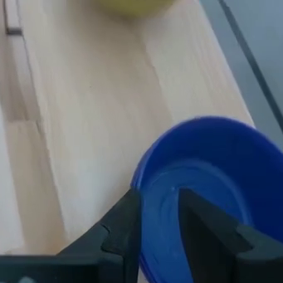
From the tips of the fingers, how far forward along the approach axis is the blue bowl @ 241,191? 0.057 meters
